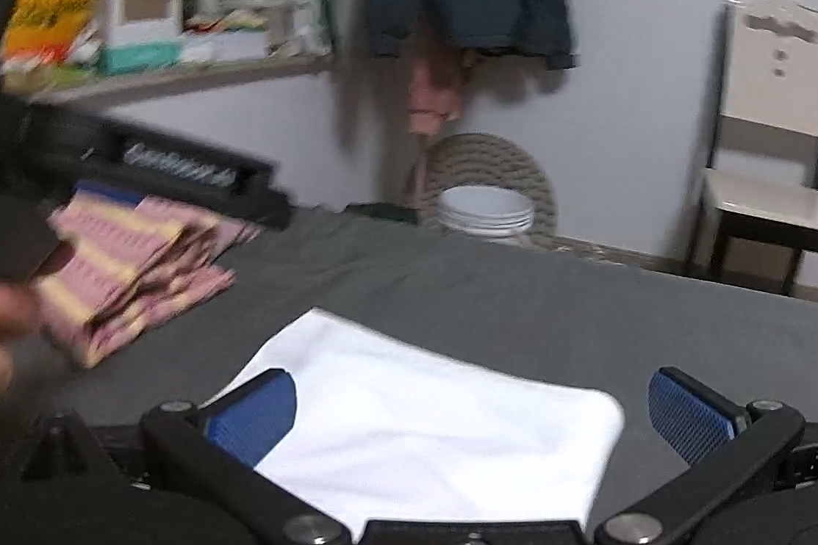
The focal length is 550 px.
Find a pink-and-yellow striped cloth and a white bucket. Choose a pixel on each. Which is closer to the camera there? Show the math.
Pink-and-yellow striped cloth: pixel (139, 266), depth ≈ 36.3 cm
White bucket: pixel (490, 214), depth ≈ 141.6 cm
Compare the depths: 36.3 < 141.6
Closer: pink-and-yellow striped cloth
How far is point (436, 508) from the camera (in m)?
0.22
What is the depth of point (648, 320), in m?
0.48
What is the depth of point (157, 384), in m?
0.33
